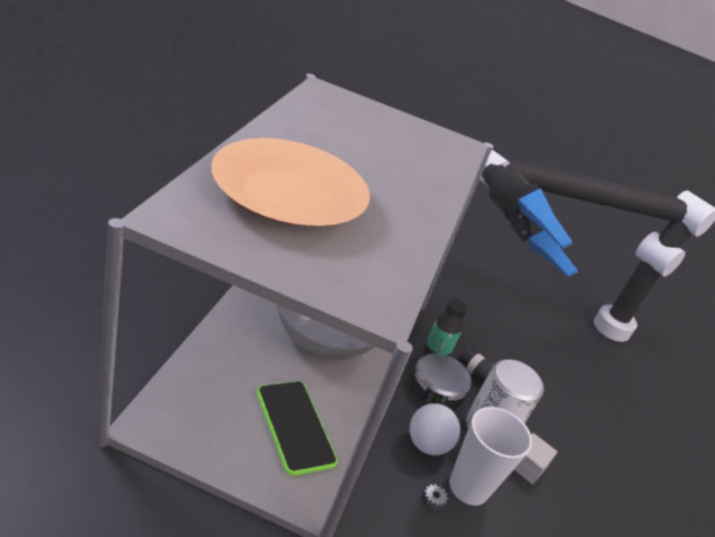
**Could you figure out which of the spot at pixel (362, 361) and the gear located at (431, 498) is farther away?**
The spot at pixel (362, 361).

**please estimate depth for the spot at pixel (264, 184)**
73 centimeters.

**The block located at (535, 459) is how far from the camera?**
91 centimeters.

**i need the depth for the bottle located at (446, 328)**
103 centimeters.

